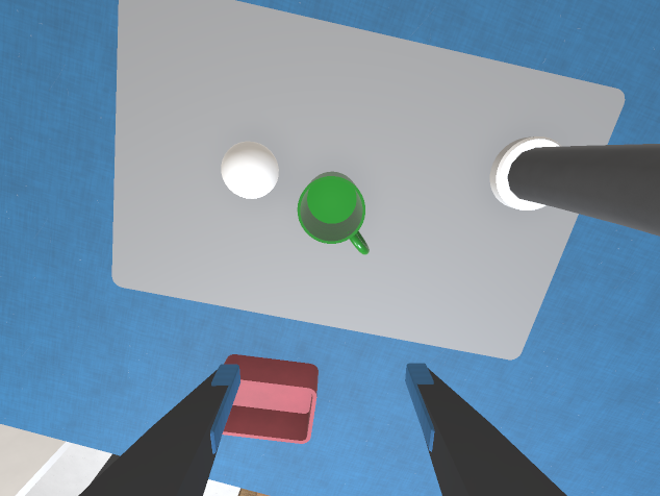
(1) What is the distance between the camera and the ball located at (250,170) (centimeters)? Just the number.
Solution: 35.9
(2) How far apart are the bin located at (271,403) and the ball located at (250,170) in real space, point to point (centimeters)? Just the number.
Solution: 36.8
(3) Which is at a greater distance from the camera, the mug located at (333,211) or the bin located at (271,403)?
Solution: bin
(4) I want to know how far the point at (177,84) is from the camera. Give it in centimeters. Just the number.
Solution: 39.7
